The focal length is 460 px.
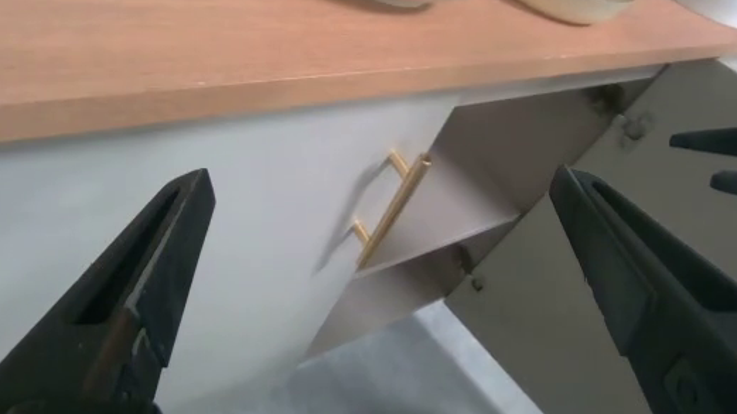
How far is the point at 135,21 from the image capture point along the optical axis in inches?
7.76

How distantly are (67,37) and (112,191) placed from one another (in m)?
0.07

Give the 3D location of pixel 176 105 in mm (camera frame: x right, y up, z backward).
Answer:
(-78, 41, -181)

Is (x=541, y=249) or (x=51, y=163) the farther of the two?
(x=541, y=249)

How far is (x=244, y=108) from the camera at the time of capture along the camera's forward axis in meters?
0.20

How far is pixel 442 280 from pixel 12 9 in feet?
2.95

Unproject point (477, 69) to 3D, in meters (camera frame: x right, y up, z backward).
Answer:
(0.068, 0.085, -0.285)

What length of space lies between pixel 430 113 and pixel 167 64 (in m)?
0.20

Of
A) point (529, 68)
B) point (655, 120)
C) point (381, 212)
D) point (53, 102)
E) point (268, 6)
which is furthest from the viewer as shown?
point (655, 120)

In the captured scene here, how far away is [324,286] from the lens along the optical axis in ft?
1.67

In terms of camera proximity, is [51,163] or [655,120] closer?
[51,163]

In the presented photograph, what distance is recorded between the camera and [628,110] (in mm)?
607

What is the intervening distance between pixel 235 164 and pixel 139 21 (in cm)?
8.7

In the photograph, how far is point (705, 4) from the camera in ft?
1.77

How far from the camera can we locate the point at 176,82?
17.8 centimetres

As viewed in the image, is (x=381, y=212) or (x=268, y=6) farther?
(x=381, y=212)

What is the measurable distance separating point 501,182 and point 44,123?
74.4 cm

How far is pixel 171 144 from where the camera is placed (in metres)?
0.22

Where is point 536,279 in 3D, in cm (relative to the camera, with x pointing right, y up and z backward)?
(29.2, -12.5, -80.3)

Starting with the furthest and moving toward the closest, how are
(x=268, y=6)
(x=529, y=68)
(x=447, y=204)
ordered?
(x=447, y=204) > (x=529, y=68) > (x=268, y=6)

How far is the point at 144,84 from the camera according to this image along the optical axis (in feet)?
0.56

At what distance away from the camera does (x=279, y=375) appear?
0.72m

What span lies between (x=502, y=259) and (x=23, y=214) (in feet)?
2.51
